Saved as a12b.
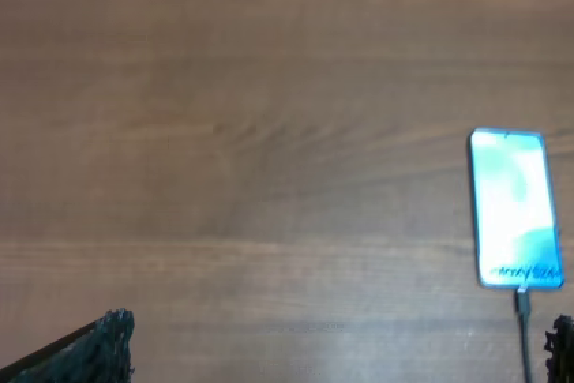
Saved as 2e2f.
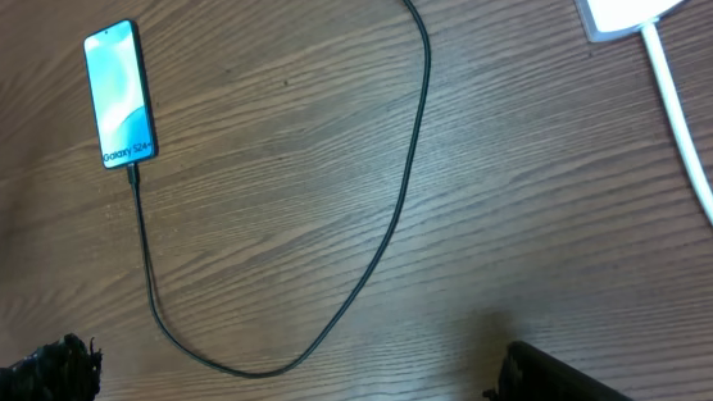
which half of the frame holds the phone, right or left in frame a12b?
right
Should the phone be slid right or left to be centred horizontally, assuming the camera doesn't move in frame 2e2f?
right
